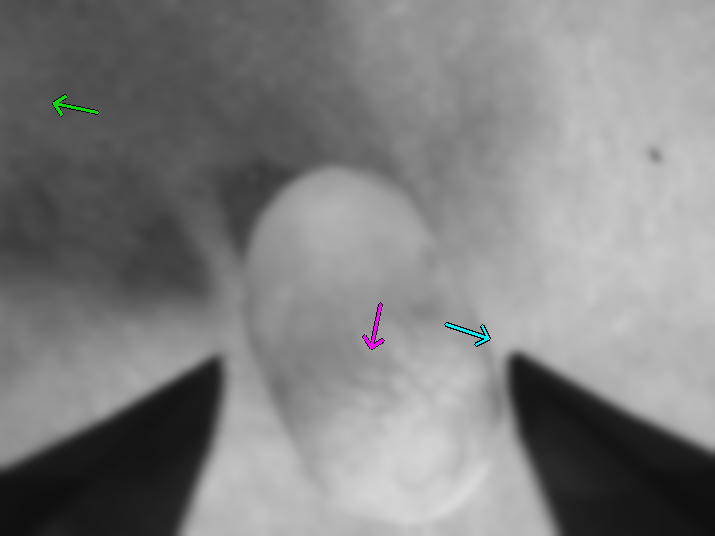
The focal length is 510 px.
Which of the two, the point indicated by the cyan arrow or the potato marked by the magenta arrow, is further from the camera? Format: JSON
{"answer": "point indicated by the cyan arrow"}

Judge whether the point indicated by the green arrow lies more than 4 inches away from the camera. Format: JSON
{"answer": true}

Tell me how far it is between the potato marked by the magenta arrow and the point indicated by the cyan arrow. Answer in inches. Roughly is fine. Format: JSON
{"answer_in": 3}

